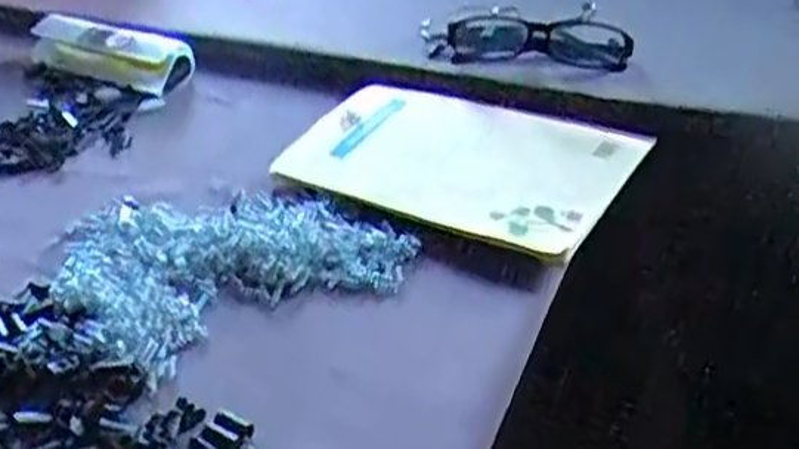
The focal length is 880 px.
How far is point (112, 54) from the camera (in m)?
0.693
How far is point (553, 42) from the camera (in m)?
0.629
